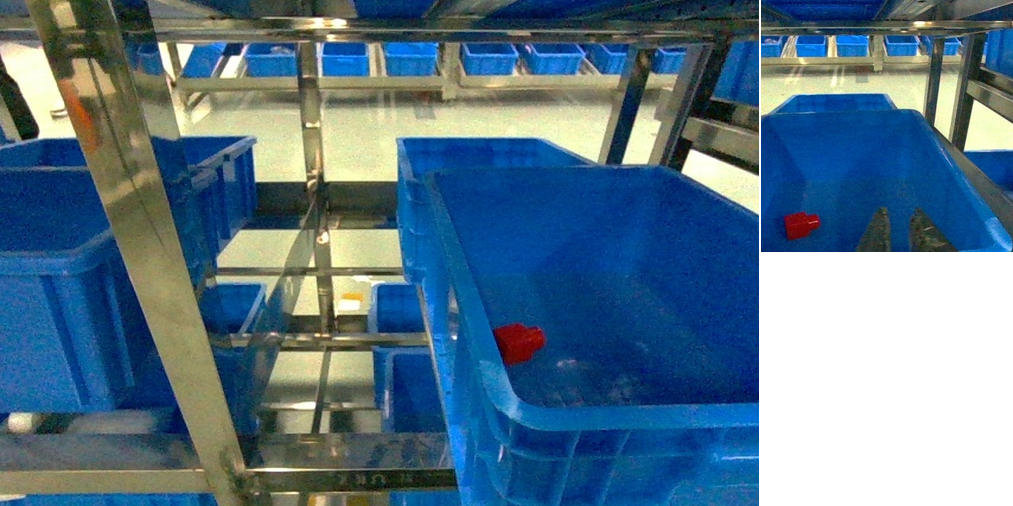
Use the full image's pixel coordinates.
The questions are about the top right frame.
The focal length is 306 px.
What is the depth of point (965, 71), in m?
0.98
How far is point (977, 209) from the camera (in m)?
0.32
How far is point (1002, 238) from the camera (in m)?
0.27
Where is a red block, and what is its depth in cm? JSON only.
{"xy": [802, 225], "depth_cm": 51.9}
